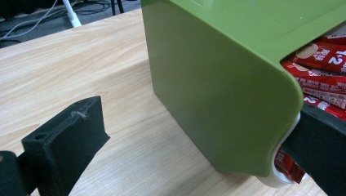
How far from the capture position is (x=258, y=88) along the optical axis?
7.9 centimetres

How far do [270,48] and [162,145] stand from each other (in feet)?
0.46

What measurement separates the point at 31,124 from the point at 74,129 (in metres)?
0.19

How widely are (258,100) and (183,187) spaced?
0.376ft

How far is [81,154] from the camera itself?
68 millimetres

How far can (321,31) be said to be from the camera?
0.08 m

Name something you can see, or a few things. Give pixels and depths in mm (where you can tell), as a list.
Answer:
- green shell (220, 94): 106 mm
- red packets (321, 76)

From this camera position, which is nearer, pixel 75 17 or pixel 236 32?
pixel 236 32

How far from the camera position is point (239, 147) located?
11.4 centimetres

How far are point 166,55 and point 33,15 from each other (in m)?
2.11

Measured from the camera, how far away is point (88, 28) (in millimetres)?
326

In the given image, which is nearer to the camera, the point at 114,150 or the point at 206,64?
the point at 206,64

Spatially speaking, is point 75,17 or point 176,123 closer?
point 176,123

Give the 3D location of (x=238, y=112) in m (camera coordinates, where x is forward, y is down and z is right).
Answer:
(0.099, 0.008, 0.037)

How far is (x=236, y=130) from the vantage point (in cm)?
10.8

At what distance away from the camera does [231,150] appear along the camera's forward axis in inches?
4.88

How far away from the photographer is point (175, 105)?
0.598 ft

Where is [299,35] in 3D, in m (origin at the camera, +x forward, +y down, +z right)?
(0.081, -0.029, 0.059)
